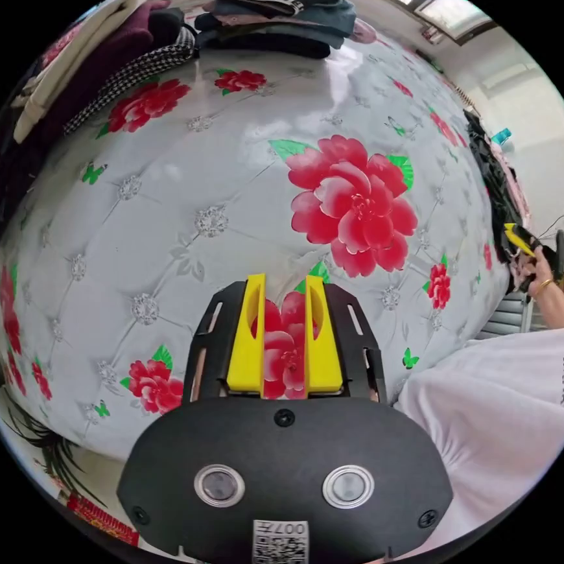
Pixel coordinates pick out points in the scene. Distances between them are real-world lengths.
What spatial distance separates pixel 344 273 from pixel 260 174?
0.185 m

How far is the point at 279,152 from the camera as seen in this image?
9.18 inches

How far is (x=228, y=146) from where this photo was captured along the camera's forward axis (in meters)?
0.219

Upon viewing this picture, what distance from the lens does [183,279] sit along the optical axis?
211mm

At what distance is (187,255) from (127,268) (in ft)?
0.305

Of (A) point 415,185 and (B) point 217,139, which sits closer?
(B) point 217,139

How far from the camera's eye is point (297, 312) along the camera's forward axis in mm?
240

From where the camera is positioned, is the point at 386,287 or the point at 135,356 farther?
the point at 386,287

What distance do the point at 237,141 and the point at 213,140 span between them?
1.46 inches

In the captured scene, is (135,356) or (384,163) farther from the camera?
(384,163)

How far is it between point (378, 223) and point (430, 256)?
0.147 m

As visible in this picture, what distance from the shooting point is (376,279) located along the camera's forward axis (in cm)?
26.1

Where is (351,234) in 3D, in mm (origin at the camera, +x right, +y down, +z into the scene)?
(102, -70, 252)

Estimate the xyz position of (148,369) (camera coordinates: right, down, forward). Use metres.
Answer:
(-0.189, 0.125, 0.201)

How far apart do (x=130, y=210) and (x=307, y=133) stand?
29.9cm

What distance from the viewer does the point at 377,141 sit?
0.266 m

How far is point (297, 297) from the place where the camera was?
0.783 ft

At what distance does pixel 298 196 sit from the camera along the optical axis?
238mm

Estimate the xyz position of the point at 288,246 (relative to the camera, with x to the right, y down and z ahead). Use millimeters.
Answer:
(9, -46, 236)

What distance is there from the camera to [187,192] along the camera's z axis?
210mm

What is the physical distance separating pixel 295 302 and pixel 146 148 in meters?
0.335
